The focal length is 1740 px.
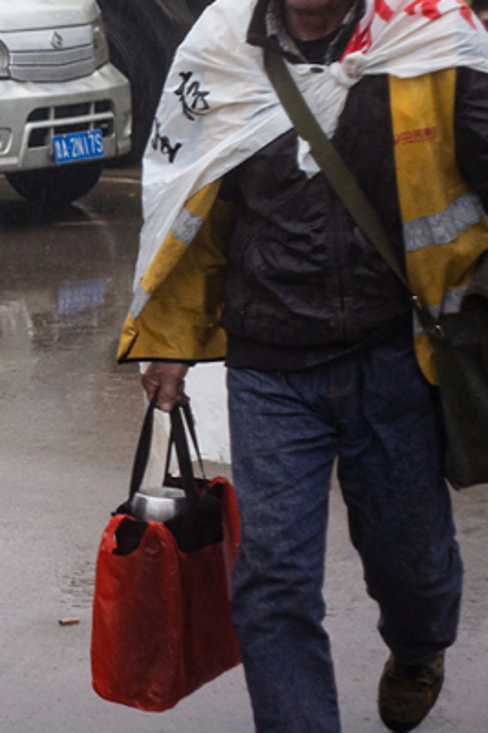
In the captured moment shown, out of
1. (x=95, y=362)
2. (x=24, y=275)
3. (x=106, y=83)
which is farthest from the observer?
(x=106, y=83)

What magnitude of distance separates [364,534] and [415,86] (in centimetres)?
89

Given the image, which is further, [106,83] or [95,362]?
[106,83]

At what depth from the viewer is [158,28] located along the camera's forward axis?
12.6 meters

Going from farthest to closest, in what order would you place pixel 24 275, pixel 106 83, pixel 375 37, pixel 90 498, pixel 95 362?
pixel 106 83 → pixel 24 275 → pixel 95 362 → pixel 90 498 → pixel 375 37

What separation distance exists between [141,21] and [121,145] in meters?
2.18

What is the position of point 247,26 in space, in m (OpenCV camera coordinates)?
(0.01, -0.64, 3.29)

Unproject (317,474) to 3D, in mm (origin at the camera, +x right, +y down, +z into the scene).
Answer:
(140, 206, 3319)

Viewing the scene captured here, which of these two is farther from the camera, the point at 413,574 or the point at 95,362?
the point at 95,362

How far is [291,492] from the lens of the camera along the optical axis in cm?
327

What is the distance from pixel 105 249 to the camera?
31.3 ft

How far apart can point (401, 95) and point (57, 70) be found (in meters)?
7.40

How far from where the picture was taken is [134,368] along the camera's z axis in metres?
6.86

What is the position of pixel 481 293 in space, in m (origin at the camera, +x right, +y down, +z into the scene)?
(0.44, -0.14, 3.21)

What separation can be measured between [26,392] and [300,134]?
3536 millimetres

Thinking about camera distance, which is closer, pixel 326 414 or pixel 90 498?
pixel 326 414

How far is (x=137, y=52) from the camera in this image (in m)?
12.7

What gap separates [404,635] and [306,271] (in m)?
0.82

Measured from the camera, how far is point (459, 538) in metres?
4.87

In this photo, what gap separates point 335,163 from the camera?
3.19m

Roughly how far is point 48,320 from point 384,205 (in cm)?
464

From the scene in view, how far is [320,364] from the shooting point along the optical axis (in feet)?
10.8

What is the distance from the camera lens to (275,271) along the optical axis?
129 inches
